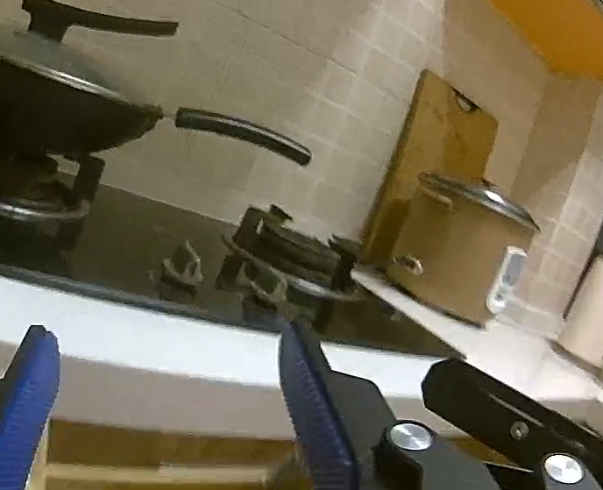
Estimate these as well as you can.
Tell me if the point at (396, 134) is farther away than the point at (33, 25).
yes
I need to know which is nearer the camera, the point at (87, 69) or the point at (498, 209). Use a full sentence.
Between the point at (87, 69) and the point at (498, 209), the one that comes first in depth is the point at (87, 69).
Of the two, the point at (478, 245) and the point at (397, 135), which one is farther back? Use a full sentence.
Comparing how far the point at (478, 245) and the point at (397, 135) are from the camera, the farther is the point at (397, 135).
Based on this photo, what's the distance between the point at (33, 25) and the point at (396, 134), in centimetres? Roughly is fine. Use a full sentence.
Between the point at (33, 25) and the point at (396, 134), the distance is 84 cm.
